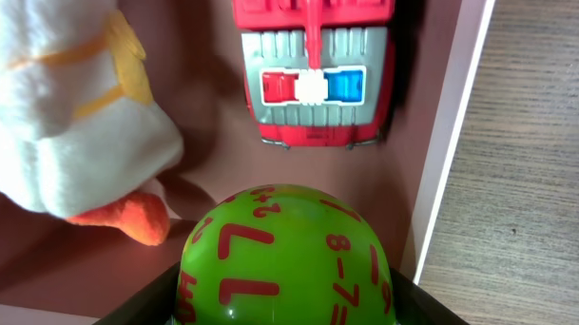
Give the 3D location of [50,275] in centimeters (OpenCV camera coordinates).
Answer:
(-12.0, 5.7, 15.4)

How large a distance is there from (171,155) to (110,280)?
7.0 centimetres

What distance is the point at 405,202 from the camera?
100 millimetres

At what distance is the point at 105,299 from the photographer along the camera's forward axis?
0.469ft

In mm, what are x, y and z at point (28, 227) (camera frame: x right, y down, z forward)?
(-143, 36, 167)

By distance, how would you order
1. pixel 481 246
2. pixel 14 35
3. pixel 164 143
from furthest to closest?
pixel 481 246 > pixel 164 143 > pixel 14 35

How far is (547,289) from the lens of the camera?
0.621ft

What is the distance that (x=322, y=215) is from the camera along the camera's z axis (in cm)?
7.8

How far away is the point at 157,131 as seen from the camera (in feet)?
0.494

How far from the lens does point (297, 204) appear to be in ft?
0.261

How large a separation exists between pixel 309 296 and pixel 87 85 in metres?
0.108

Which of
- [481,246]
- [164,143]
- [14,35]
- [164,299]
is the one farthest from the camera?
[481,246]

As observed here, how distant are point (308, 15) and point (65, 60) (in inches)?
3.32

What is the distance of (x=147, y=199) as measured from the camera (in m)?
0.165

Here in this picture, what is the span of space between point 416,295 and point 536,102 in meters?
0.135

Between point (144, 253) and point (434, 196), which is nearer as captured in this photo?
point (434, 196)

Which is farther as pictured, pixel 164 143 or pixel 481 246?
pixel 481 246

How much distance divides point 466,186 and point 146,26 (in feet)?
0.627

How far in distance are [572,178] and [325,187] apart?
13.0cm

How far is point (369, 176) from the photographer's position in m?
0.174

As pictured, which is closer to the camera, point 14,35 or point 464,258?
point 14,35

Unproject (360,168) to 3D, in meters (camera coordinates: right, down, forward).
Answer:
(0.040, 0.004, 0.173)

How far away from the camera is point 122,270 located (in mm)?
161
